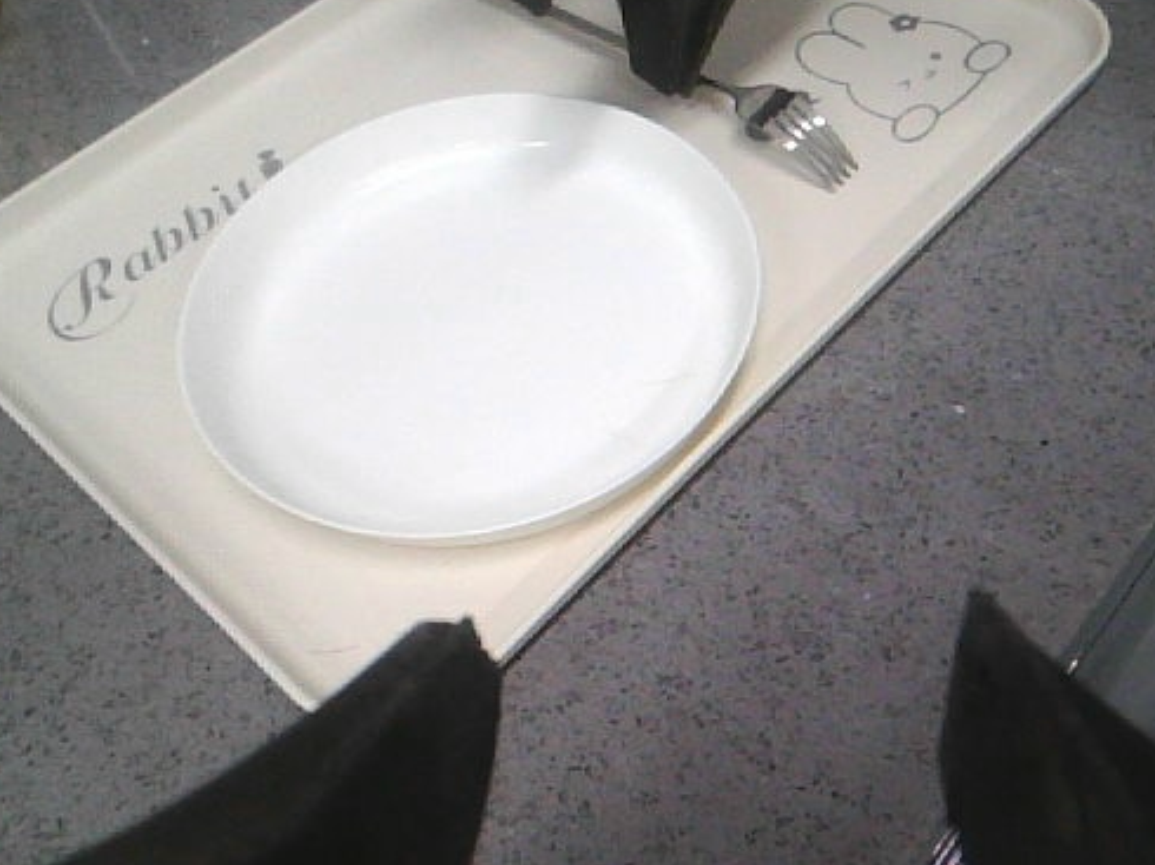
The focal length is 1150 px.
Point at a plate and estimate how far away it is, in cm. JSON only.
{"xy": [479, 309], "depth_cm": 38.6}
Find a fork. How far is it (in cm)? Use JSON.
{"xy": [779, 116], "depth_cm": 42.1}
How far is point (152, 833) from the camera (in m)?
0.076
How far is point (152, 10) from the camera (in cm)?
49.9
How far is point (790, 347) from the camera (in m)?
0.369
